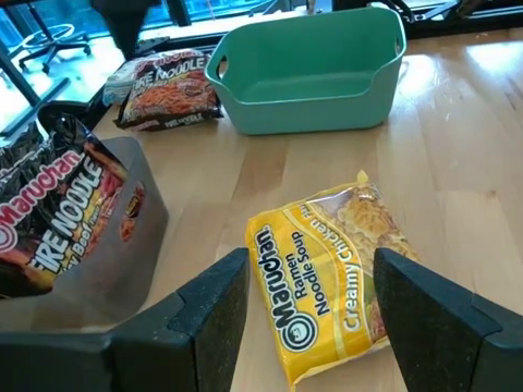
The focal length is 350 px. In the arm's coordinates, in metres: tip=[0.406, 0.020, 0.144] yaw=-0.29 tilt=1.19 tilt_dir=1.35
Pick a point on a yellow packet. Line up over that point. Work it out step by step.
Yellow packet: pixel (314, 239)
Where the gripper would land: below the image
Error right in the image ≈ -0.002 m
Error up in the image ≈ 0.105 m
Image right, in the arm's axes = (cos(yaw), sin(yaw)) = (cos(-0.29), sin(-0.29)) = (0.958, -0.286)
Image up, in the arm's axes = (-sin(yaw), cos(yaw)) = (0.286, 0.958)
Move = error right * image right + error up * image up = -0.002 * (0.958, -0.286) + 0.105 * (0.286, 0.958) = (0.028, 0.101) m
Target = tip + move = (0.406, 0.020) + (0.028, 0.101) = (0.434, 0.121) m
Length of the move = sqrt(0.028^2 + 0.101^2) = 0.105 m
Already lined up (within 0.02 m)? 0.105 >= 0.02, so no
